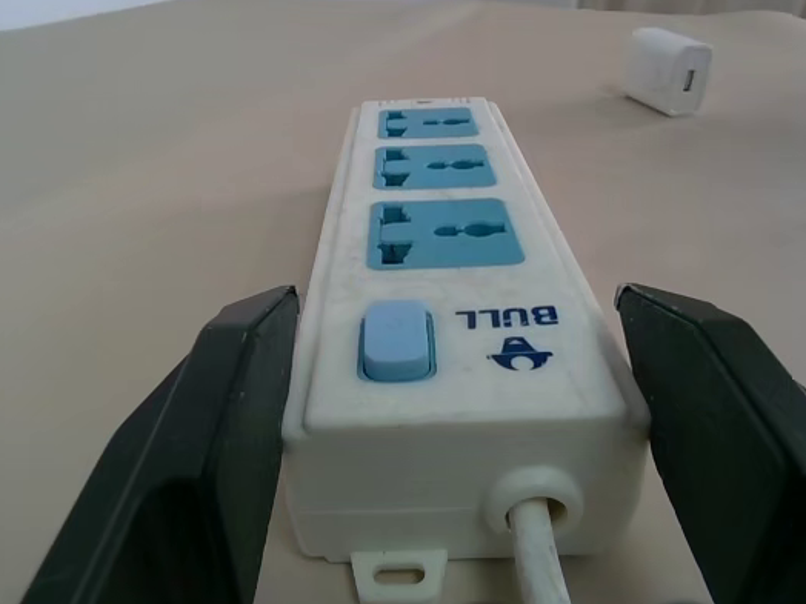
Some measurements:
the blue switch measured width	0.01 m
grip width for the white charger seen at (666, 79)	0.04 m
farther target (the white charger seen at (666, 79), the blue switch)	the white charger
